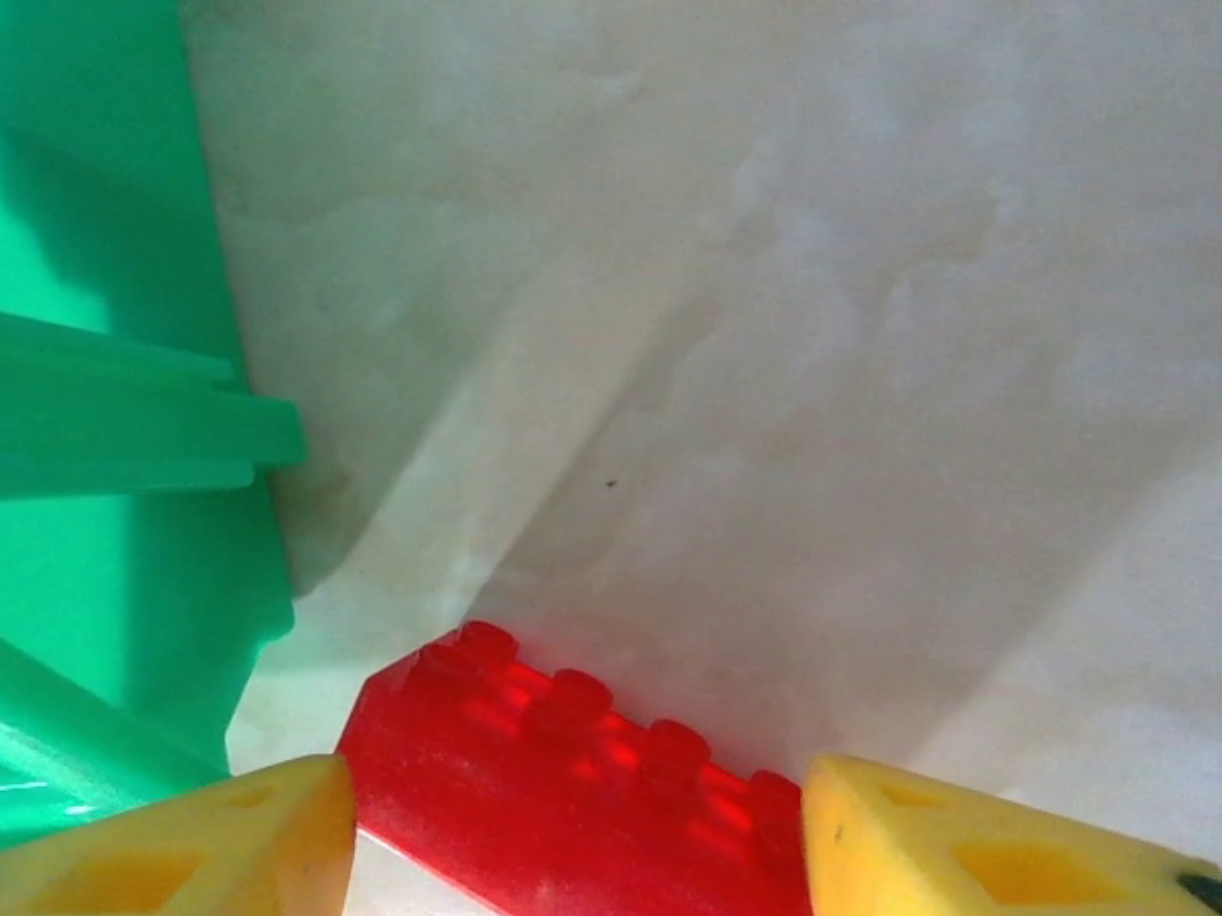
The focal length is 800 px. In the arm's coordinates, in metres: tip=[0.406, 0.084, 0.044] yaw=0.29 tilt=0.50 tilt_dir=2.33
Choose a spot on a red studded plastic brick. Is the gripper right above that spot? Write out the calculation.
Red studded plastic brick: at (594, 825)
Where the gripper would land: (585, 785)
Error right in the image ≈ 0.001 m
Error up in the image ≈ -0.004 m
Image right, in the arm's axes = (cos(yaw), sin(yaw)) = (cos(0.29), sin(0.29)) = (0.958, 0.286)
Image up, in the arm's axes = (-sin(yaw), cos(yaw)) = (-0.286, 0.958)
Move = error right * image right + error up * image up = 0.001 * (0.958, 0.286) + (-0.004) * (-0.286, 0.958) = (0.002, -0.004) m
Goal = tip + move = (0.406, 0.084) + (0.002, -0.004) = (0.408, 0.080) m
Length of the move = sqrt(0.002^2 + (-0.004)^2) = 0.004 m
Lined up (within 0.02 m)? 0.004 < 0.02, so yes
